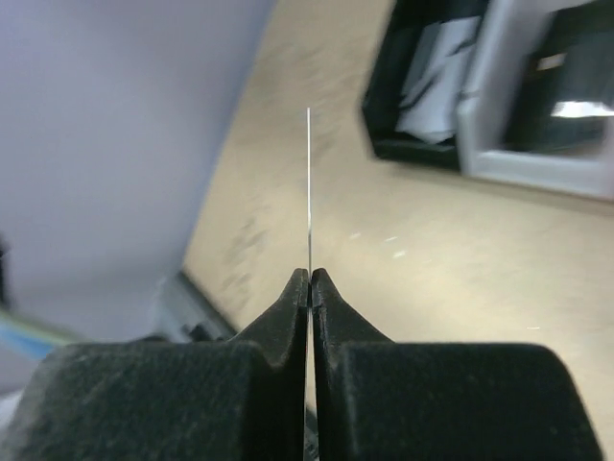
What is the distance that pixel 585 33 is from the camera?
12.45 inches

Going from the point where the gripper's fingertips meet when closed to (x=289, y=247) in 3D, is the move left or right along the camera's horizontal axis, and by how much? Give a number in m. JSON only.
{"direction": "left", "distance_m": 0.035}

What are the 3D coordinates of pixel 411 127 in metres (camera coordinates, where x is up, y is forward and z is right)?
(0.123, 0.427, 0.111)

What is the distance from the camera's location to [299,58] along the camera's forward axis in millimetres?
636

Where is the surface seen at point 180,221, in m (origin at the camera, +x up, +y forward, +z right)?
(0.031, 0.809, -0.285)

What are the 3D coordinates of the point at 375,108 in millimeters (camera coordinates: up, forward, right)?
(139, 410, 68)

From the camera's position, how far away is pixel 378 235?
1.497ft

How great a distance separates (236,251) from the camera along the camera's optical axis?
2.196 ft

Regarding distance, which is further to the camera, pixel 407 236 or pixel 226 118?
pixel 226 118

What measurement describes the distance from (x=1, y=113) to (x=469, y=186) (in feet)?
2.215

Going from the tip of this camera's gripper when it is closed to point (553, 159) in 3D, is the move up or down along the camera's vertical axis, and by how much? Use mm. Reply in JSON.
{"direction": "up", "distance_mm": 75}

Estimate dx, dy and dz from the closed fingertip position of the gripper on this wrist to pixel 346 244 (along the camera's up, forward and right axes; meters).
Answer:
(0.004, 0.340, 0.044)

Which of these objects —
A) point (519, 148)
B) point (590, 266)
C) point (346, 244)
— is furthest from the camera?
point (346, 244)

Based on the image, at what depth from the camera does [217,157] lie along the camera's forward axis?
806mm

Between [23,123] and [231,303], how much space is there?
0.436 meters

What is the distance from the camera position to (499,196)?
362 millimetres

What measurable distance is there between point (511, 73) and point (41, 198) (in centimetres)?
71.6

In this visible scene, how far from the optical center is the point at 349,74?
54.0 centimetres

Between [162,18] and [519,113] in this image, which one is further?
[162,18]

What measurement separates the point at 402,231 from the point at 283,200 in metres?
0.230

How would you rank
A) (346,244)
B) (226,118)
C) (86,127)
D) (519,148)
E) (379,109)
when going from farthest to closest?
(226,118), (86,127), (346,244), (379,109), (519,148)

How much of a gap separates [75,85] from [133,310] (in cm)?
45.9

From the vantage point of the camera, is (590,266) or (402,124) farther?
(402,124)

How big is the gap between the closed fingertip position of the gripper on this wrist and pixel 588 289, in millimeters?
270

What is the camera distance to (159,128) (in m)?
0.714

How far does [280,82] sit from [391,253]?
397 mm

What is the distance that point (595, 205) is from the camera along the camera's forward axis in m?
0.306
